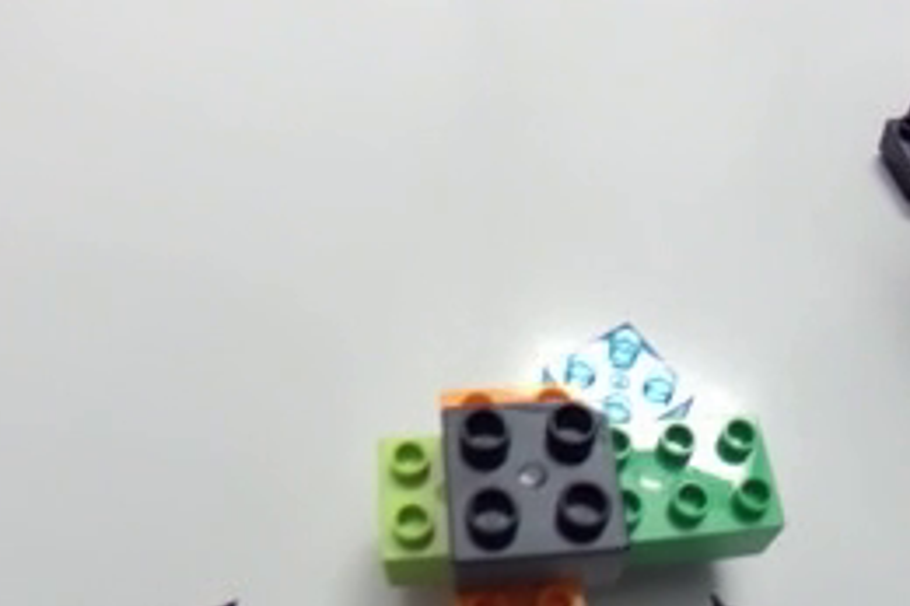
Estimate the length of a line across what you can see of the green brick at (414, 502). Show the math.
Actual span ≈ 3.5 cm
Opposite edges: (414, 436), (414, 583)
Span in pixels = 583 − 436 = 147 px
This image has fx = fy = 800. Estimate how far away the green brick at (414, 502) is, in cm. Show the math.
Distance from the camera = focal length × actual span ÷ span in pixels = 800 × 3.5 ÷ 147 = 19.0 cm
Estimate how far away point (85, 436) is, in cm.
23.5
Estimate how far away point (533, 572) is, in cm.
14.3
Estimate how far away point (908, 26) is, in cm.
36.6
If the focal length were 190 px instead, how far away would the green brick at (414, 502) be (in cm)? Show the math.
Distance from the camera = focal length × actual span ÷ span in pixels = 190 × 3.5 ÷ 147 = 4.5 cm
